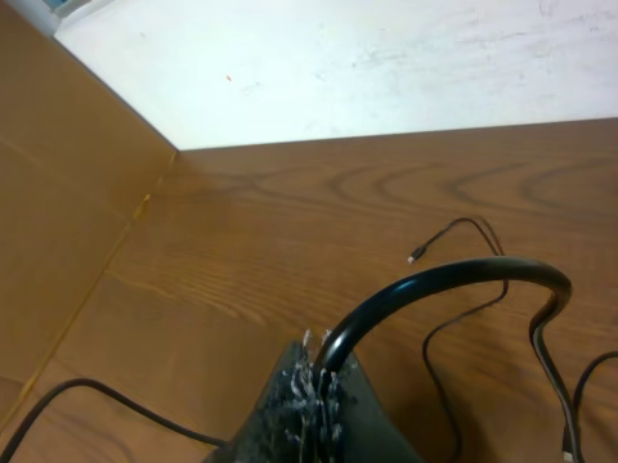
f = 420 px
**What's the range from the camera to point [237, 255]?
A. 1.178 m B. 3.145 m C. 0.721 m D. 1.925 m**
C.

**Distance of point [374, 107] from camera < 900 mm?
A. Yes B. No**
A.

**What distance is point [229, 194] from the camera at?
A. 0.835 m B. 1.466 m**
A.

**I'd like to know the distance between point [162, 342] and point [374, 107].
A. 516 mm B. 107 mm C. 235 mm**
A.

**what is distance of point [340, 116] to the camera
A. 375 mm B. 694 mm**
B.

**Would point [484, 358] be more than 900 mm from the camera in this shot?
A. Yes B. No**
B.

